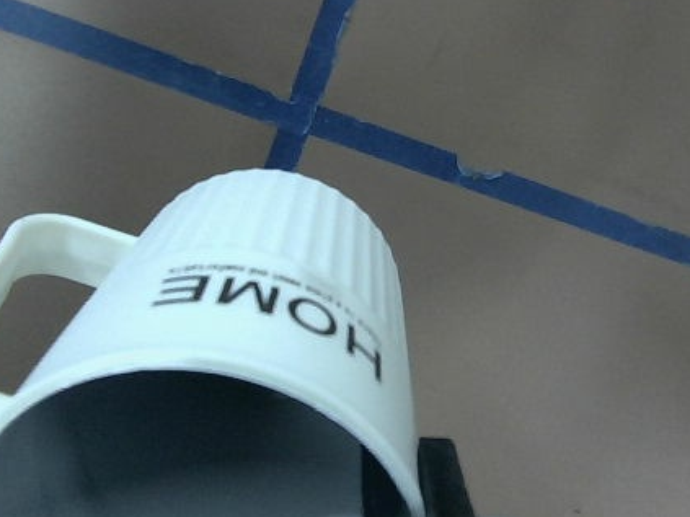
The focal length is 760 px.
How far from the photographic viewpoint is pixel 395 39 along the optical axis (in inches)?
9.20

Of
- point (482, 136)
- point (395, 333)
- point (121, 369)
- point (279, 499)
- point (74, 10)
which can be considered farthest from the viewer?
point (482, 136)

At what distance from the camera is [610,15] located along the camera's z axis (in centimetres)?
23.7

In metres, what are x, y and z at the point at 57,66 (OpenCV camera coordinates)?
(-0.087, -0.059, 0.227)

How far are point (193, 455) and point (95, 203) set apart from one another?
9.0 centimetres

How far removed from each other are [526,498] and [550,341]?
2.52 inches

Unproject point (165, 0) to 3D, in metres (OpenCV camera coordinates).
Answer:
(-0.054, -0.078, 0.224)

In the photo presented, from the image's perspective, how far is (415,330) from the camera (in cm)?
26.5

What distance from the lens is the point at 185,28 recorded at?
227 mm

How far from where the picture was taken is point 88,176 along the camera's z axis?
0.239m

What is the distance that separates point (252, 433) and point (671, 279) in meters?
0.157

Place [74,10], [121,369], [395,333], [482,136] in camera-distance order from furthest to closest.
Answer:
[482,136]
[74,10]
[395,333]
[121,369]

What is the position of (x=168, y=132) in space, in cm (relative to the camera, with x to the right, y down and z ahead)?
(-5.5, -4.0, 23.6)

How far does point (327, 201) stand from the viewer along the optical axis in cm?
18.7

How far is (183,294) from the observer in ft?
0.449

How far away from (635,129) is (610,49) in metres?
0.028

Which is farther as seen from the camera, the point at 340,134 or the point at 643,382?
the point at 643,382

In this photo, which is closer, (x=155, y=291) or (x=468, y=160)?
(x=155, y=291)

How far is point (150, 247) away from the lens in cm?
16.1

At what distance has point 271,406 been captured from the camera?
22.1 cm

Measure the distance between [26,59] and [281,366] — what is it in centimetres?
15.3

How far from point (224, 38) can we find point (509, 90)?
0.092 meters

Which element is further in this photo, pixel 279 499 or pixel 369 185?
pixel 369 185
